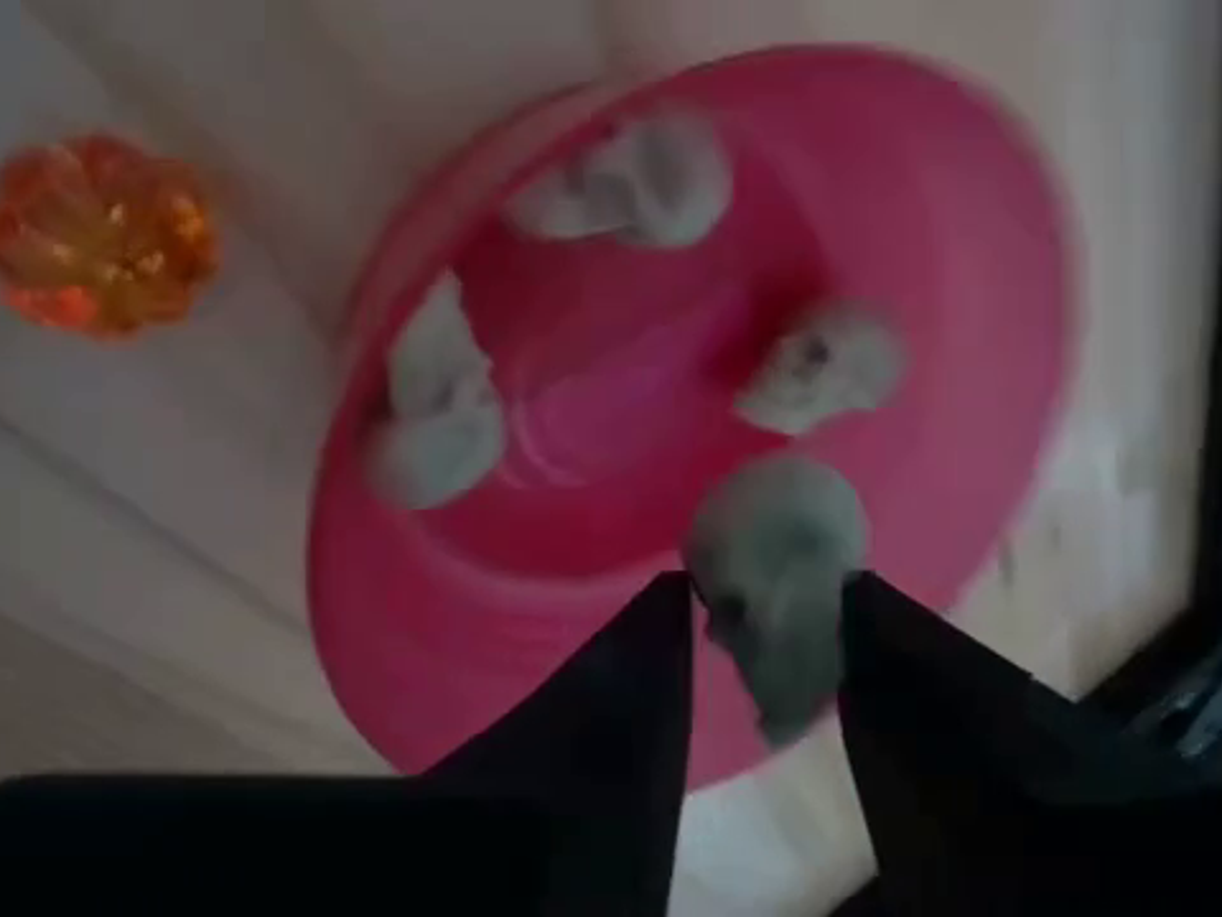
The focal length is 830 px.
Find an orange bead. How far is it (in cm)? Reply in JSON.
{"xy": [92, 227], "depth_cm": 9.2}
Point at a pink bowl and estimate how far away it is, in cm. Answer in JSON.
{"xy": [894, 212], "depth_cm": 12.8}
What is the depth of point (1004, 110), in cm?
16.1
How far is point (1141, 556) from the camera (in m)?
0.297
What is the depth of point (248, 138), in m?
0.103
